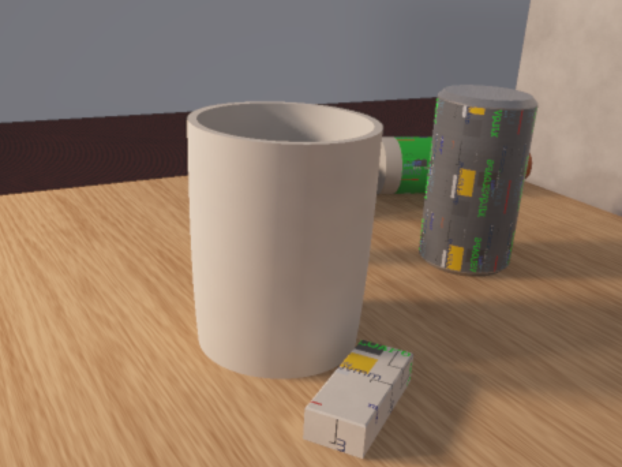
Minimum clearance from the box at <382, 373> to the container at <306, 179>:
0.8 cm
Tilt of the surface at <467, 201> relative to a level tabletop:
90°
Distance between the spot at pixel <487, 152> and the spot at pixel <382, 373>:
18.6 cm
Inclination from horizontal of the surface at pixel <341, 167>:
90°
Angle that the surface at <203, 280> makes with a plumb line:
3°
